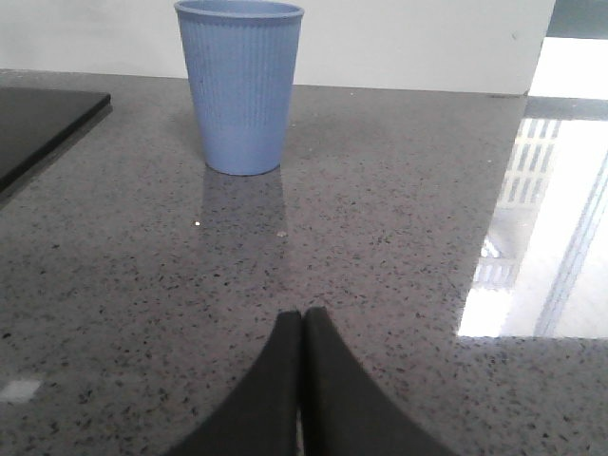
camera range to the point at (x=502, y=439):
0.16 meters
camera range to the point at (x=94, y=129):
0.40 meters
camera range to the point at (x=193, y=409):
0.17 meters
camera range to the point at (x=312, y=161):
0.36 meters
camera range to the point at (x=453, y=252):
0.27 meters
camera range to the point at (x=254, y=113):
0.31 meters
